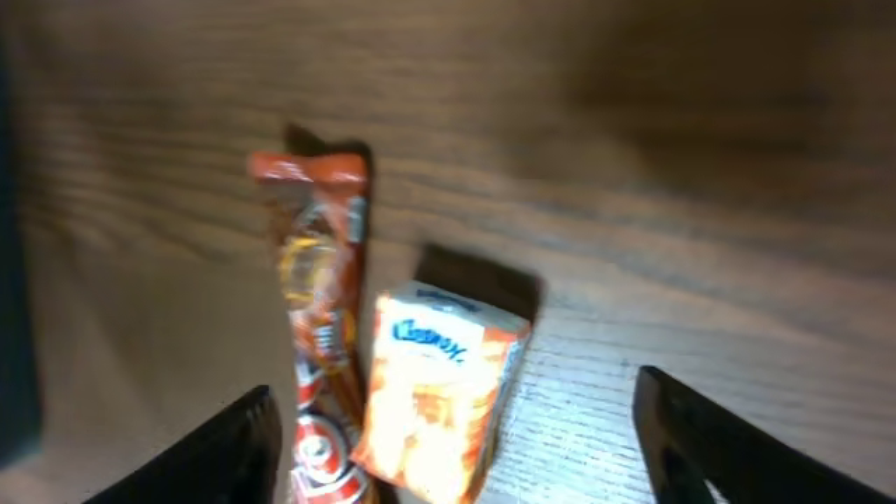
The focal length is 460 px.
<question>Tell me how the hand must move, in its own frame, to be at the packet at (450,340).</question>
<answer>2 mm right; 20 mm down; 55 mm forward</answer>
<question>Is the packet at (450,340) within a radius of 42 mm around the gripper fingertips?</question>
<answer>No</answer>
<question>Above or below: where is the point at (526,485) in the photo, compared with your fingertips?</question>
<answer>Below</answer>
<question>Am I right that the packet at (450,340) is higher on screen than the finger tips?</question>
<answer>Yes</answer>
